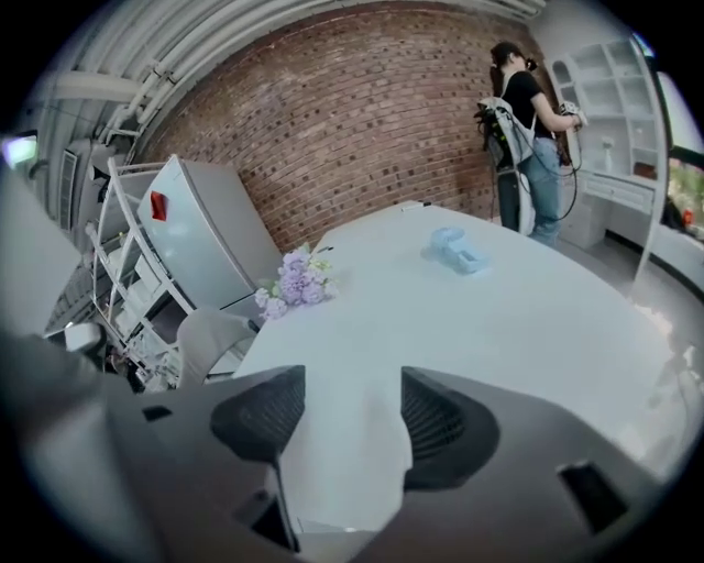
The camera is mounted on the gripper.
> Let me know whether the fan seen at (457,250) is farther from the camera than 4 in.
Yes.
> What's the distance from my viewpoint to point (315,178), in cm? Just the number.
104.8
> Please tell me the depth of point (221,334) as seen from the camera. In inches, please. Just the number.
28.3
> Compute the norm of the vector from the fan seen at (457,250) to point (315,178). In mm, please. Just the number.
1159
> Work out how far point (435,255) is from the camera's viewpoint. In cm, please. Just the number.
31.8
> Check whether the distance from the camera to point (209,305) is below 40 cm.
No.
